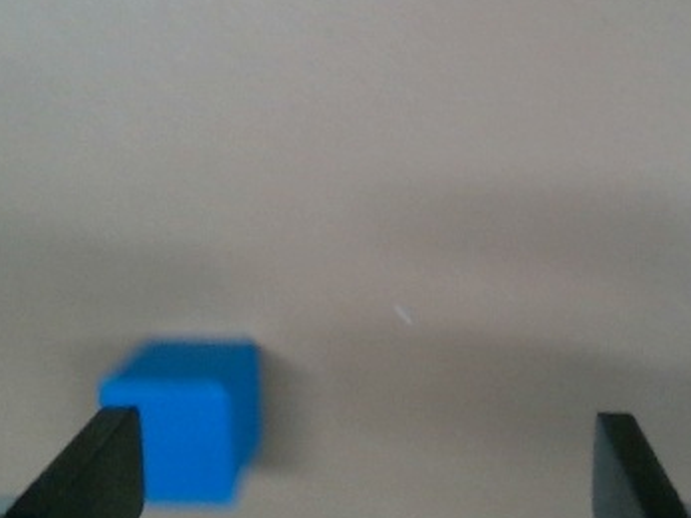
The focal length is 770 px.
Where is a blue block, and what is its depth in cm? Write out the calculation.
Location: (188, 419)
Opposite edges: (180, 339), (180, 507)
Size in pixels = 507 - 339 = 168 px
Actual size ~ 6.8 cm
Depth = focal length * actual size / size in pixels = 770 * 6.8 / 168 = 31.2 cm
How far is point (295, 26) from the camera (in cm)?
32.1
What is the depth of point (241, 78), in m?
0.324
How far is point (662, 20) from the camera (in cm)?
32.0
